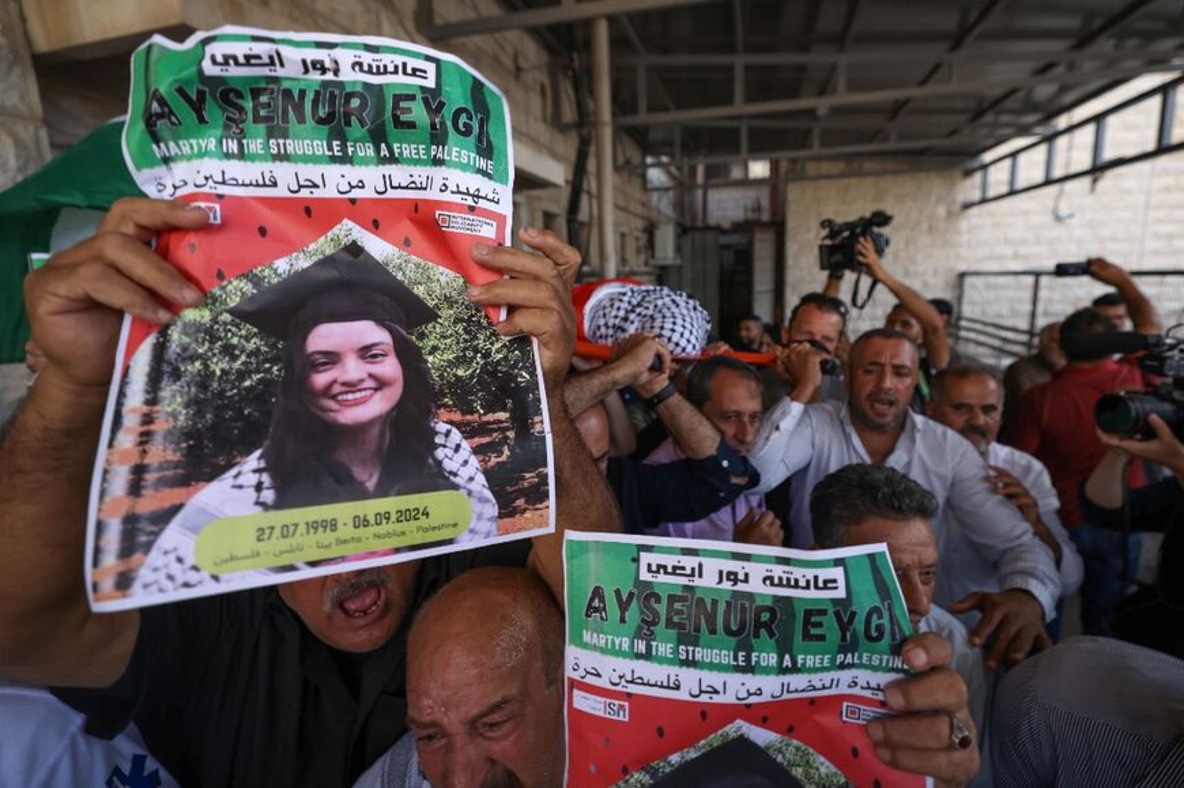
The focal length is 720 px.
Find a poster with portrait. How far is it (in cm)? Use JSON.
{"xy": [315, 321], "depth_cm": 54.8}
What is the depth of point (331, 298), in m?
0.553
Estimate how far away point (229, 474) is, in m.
0.520
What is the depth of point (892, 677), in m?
0.600
